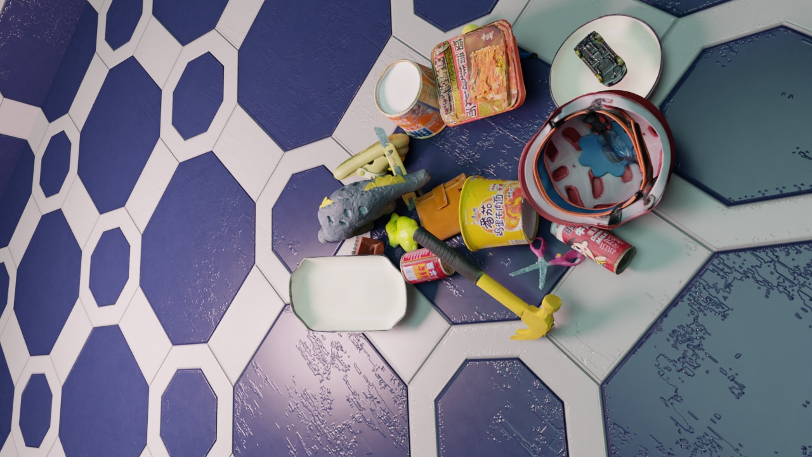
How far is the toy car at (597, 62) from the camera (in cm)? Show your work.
Edges: (582, 39), (620, 81)
Physical span across the view: about 9.4 cm
Span in the image = sqrt((620 - 582)^2 + (81 - 39)^2) = 57 px
Focal length: about 580 px
Distance from the camera = focal length * physical span / span in the image = 580 * 9.4 / 57 = 95.6 cm
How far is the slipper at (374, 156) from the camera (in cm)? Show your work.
Edges: (337, 179), (408, 136)
Physical span across the view: about 18.1 cm
Span in the image = sqrt((408 - 337)^2 + (179 - 136)^2) = 83 px
Distance from the camera = focal length * physical span / span in the image = 580 * 18.1 / 83 = 126.5 cm
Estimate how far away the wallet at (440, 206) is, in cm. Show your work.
Edges: (465, 173), (440, 239)
Physical span across the view: about 14.1 cm
Span in the image = sqrt((465 - 440)^2 + (239 - 173)^2) = 71 px
Distance from the camera = focal length * physical span / span in the image = 580 * 14.1 / 71 = 115.2 cm
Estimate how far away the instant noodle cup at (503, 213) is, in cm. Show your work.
Edges: (458, 214), (538, 214)
Physical span across the view: about 14.1 cm
Span in the image = 538 - 458 = 80 px
Distance from the camera = focal length * physical span / span in the image = 580 * 14.1 / 80 = 102.2 cm
